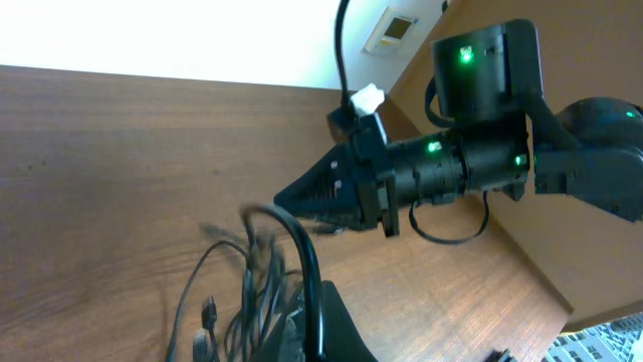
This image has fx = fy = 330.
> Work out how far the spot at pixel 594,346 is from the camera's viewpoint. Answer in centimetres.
152.5
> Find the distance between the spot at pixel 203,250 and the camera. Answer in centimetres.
45.7
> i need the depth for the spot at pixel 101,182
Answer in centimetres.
45.4
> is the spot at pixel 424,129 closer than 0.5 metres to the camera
no
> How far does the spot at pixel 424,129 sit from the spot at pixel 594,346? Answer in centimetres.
142.8
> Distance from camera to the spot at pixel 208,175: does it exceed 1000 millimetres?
no
